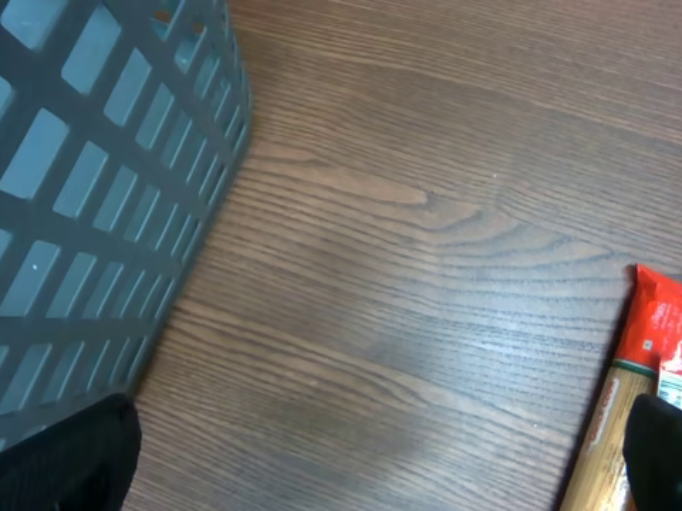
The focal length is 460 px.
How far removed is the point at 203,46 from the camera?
208 mm

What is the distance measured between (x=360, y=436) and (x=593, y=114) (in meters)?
0.278

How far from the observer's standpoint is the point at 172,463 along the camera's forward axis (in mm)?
302

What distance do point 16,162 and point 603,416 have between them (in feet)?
1.001

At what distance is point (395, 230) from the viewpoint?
0.316m

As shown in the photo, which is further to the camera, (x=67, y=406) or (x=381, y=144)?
(x=381, y=144)

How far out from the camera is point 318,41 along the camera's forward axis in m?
0.349

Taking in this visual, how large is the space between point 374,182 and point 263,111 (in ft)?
0.322

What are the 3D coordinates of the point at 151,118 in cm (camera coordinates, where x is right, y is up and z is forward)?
(-7.5, 5.5, 19.0)

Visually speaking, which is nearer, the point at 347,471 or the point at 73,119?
the point at 73,119

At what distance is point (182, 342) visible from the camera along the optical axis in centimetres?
31.5

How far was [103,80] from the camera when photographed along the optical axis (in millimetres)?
156

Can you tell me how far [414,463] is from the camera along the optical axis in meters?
0.287

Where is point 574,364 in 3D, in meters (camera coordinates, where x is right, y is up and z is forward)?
(0.153, -0.071, 0.289)

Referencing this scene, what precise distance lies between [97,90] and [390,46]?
244 mm

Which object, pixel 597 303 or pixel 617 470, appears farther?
pixel 597 303

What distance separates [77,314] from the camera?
7.53 inches

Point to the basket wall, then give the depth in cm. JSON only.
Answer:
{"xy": [47, 185], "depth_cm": 15.0}
